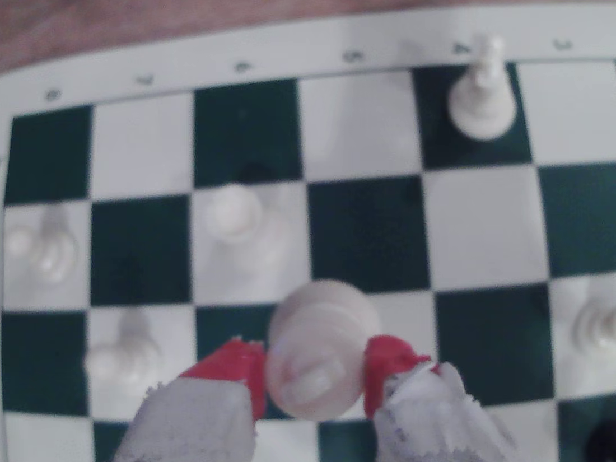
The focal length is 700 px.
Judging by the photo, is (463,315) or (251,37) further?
(251,37)

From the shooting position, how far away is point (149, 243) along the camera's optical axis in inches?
8.87

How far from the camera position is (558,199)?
0.211 m

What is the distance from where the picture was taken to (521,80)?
22.2 cm

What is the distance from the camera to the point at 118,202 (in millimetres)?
230

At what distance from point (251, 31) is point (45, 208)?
0.098 meters

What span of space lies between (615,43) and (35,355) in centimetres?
23.5

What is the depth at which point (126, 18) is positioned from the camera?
0.249 meters

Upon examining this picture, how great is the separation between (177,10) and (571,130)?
149mm

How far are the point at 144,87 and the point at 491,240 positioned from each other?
13.2cm

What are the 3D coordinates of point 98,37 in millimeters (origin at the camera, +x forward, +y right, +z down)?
(248, -81, -75)

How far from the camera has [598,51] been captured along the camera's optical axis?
220mm

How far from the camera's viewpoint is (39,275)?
0.219 meters

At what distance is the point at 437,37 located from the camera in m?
0.229

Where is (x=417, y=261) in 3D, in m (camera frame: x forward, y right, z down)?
(0.213, 0.034, 0.009)

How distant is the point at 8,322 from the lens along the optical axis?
0.225 meters

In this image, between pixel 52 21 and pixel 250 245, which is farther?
pixel 52 21

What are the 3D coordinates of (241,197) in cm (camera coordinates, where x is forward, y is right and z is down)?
(19.0, -1.8, -0.9)

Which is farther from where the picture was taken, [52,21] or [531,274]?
[52,21]

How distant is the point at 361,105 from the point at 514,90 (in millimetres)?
53

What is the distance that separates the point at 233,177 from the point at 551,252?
106 millimetres
